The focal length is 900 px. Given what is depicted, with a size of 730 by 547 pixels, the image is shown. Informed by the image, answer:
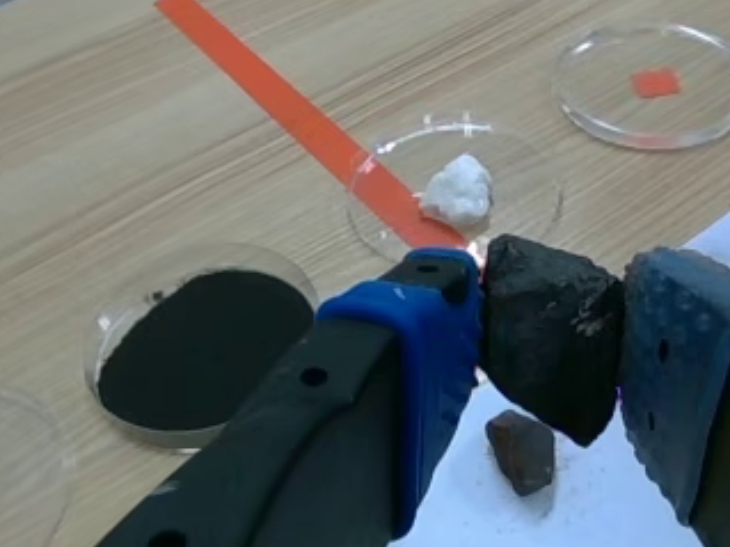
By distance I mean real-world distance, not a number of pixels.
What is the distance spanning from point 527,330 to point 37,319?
0.270 m

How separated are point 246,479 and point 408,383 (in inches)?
1.46

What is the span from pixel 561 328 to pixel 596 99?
299 mm

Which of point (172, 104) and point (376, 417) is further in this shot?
point (172, 104)

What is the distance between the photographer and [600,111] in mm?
409

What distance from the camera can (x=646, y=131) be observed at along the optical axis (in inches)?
15.58

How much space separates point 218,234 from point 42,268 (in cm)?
7.3

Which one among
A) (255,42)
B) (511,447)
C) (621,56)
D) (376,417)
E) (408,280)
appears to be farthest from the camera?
(255,42)

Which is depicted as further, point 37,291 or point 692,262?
point 37,291

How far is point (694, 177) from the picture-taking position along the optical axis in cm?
37.5

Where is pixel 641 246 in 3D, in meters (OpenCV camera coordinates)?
(0.111, -0.011, 0.352)

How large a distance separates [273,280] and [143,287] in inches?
2.12

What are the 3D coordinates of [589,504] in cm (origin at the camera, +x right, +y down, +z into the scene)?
(7.2, 7.4, 28.1)

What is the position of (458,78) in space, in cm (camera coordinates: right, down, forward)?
(4.6, -9.5, 44.0)

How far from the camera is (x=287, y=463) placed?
3.49 inches

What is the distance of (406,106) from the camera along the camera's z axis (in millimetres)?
429

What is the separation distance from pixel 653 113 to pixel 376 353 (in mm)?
333

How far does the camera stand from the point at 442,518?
0.285 meters

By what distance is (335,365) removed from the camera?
0.107 meters

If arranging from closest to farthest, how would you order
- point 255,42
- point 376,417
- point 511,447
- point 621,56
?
1. point 376,417
2. point 511,447
3. point 621,56
4. point 255,42

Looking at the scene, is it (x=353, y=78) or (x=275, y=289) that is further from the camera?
(x=353, y=78)

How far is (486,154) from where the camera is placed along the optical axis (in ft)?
1.310

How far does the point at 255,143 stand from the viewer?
16.69 inches
